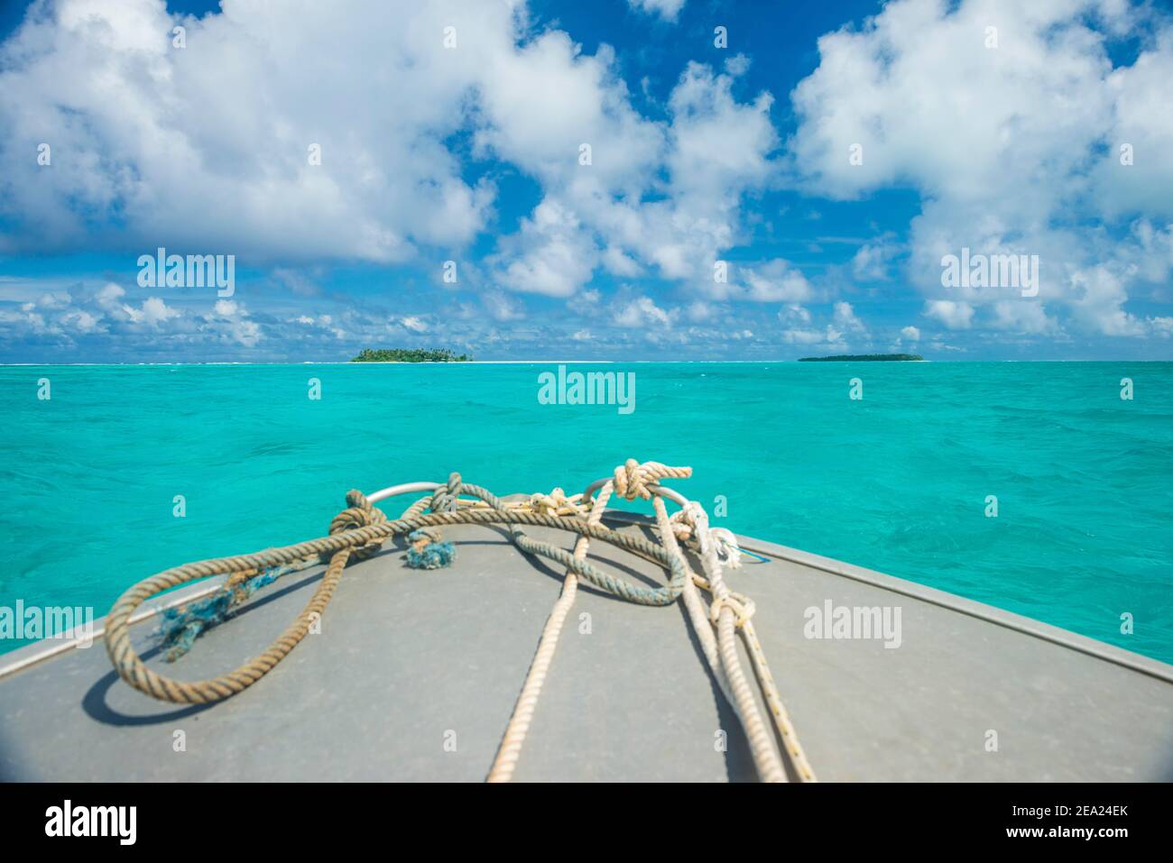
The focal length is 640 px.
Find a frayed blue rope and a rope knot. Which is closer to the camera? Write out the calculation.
Frayed blue rope: pixel (207, 613), depth ≈ 75.4 cm
Rope knot: pixel (358, 520), depth ≈ 90.3 cm
Depths: 75.4 < 90.3
Closer to the camera: frayed blue rope
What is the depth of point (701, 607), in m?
0.779
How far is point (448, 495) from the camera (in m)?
1.025
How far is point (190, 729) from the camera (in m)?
0.606
